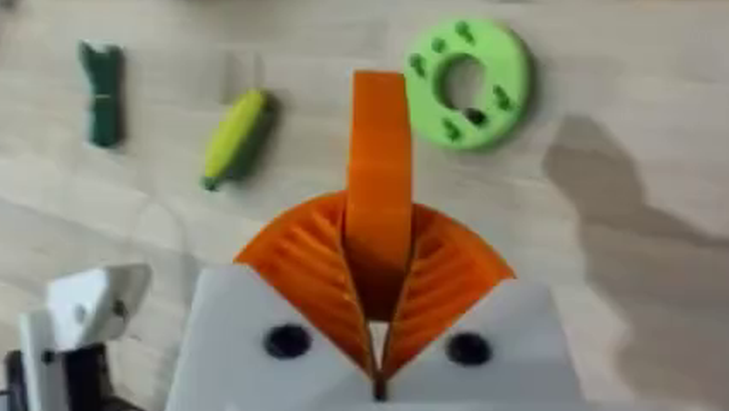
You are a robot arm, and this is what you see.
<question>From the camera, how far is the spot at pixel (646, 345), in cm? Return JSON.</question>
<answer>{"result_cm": 36.6}</answer>
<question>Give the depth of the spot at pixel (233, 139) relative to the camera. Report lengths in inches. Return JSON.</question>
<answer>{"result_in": 19.6}</answer>
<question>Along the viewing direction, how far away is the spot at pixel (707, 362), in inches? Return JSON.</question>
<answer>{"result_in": 13.8}</answer>
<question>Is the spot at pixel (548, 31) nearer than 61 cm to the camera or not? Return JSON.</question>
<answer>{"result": true}</answer>
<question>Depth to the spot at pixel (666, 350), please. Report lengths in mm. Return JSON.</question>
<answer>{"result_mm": 361}</answer>
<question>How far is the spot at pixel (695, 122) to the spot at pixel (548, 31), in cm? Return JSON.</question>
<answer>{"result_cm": 10.5}</answer>
